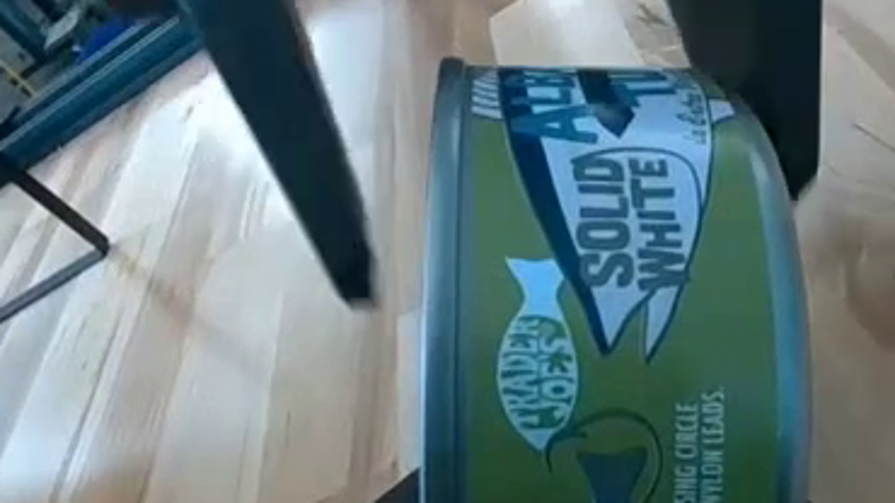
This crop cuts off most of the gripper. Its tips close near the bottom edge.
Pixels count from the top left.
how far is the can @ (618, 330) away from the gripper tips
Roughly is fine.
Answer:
5 cm
